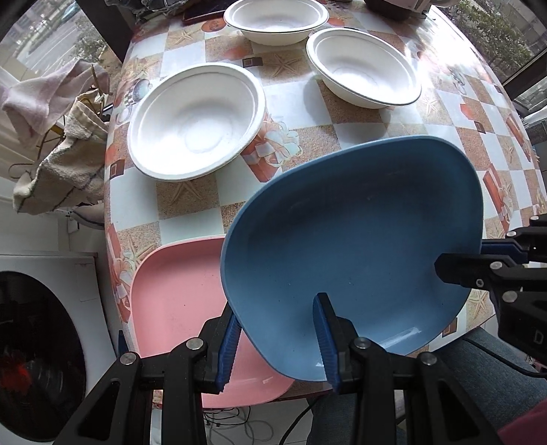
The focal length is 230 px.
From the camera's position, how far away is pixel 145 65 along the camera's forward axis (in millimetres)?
243

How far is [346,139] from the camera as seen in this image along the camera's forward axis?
0.222 m

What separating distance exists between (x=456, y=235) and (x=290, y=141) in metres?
0.173

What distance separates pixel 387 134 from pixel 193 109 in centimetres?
22.0

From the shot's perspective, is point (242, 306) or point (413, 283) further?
point (413, 283)

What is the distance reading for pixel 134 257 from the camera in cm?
20.1

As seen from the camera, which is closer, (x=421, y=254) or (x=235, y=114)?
(x=421, y=254)

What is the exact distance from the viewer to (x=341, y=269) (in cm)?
12.4

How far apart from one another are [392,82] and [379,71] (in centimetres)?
2.6

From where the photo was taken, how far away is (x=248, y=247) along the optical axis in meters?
0.107

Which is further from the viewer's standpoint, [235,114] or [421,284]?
[235,114]

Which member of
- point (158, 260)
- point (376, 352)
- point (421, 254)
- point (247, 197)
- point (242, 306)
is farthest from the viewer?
point (247, 197)

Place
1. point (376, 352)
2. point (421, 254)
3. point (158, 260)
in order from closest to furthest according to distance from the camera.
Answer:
1. point (376, 352)
2. point (421, 254)
3. point (158, 260)

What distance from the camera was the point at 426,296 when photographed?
12.4 centimetres

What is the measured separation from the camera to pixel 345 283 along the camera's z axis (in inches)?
4.94

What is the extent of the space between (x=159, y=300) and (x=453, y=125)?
0.421 metres

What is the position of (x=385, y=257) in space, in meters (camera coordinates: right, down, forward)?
(0.067, 0.020, 0.124)

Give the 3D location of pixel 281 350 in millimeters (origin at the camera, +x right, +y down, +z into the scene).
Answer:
(4, 70, 113)

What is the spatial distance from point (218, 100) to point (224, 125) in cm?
3.5

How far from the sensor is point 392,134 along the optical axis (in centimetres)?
22.4

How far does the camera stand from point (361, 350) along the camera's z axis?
6.7 centimetres

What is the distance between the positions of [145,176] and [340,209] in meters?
0.202

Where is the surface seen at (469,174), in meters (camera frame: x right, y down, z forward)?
(0.105, -0.029, 0.088)
